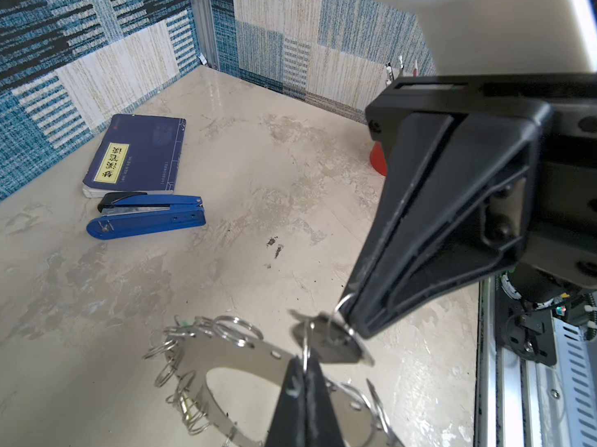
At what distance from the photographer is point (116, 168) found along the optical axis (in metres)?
0.462

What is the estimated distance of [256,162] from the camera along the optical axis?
52.1cm

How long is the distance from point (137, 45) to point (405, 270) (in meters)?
0.699

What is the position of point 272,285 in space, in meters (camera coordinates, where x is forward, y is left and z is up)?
(0.387, 0.037, -0.080)

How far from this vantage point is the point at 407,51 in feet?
1.759

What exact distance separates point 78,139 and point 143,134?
130 mm

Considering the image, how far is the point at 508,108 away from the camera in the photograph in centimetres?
8.7

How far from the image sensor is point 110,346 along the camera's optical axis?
1.083 ft

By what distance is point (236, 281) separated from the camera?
0.386 metres

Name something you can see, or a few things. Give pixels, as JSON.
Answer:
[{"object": "keyring", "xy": [231, 354]}, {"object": "silver key", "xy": [329, 344]}]

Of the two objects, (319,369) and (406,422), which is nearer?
(319,369)

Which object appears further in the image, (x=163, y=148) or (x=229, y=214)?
(x=163, y=148)

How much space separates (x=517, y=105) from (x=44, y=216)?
0.562 metres

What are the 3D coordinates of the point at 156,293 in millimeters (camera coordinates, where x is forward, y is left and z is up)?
(368, 186, -85)

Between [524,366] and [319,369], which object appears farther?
[524,366]

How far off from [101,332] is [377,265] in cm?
37.4

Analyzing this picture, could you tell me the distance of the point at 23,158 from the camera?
45.9 centimetres

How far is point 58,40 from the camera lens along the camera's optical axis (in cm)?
44.2
